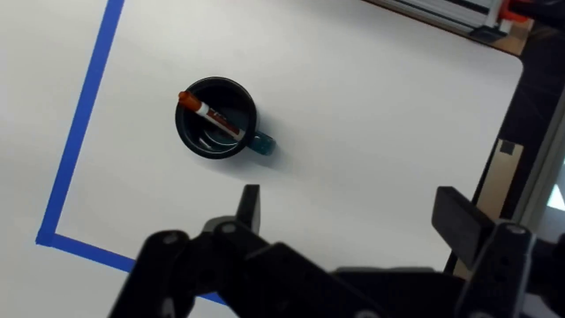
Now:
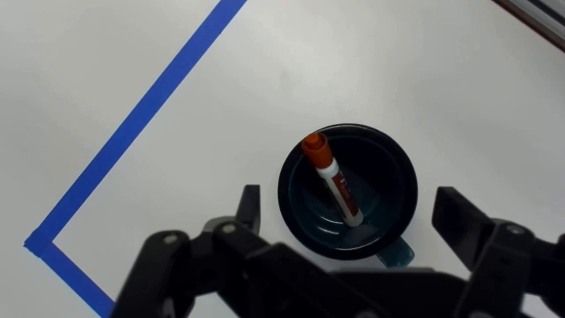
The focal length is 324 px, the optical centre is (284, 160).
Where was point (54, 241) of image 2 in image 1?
[56, 232]
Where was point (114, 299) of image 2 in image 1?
[114, 251]
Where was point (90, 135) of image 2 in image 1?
[49, 152]
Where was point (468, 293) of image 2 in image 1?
on the gripper
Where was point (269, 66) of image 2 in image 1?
[152, 60]
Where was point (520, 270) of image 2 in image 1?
on the gripper
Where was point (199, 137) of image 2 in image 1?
[125, 124]
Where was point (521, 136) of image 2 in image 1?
[322, 49]
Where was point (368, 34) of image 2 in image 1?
[207, 16]
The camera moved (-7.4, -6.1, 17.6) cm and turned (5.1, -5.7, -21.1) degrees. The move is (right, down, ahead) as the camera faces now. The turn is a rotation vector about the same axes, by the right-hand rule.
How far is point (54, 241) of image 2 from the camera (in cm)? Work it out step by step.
Same point in image 1: (56, 232)
Lens distortion: small
Without the rotation = (56, 232) rotated by (-5.1, 5.7, 21.1) degrees = (84, 179)
Shift in y = 179 - 241 = -62 px
Pixels from centre = 179 - 160 = 19 px
Depth = (focal length * move down - pixels from centre * move ahead) / shift = (324 * (-6.1) - 19 * 17.6) / (-62) = (-1976.4 - 334.4) / (-62) = -2310.8 / (-62) = 37.3 cm
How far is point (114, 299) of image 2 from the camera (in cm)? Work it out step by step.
Same point in image 1: (114, 251)
Lens distortion: small
Without the rotation = (114, 251) rotated by (-5.1, 5.7, 21.1) degrees = (124, 216)
Shift in y = 216 - 299 = -83 px
Pixels from centre = 216 - 160 = 56 px
Depth = (focal length * move down - pixels from centre * move ahead) / shift = (324 * (-6.1) - 56 * 17.6) / (-83) = (-1976.4 - 985.6) / (-83) = -2962 / (-83) = 35.7 cm
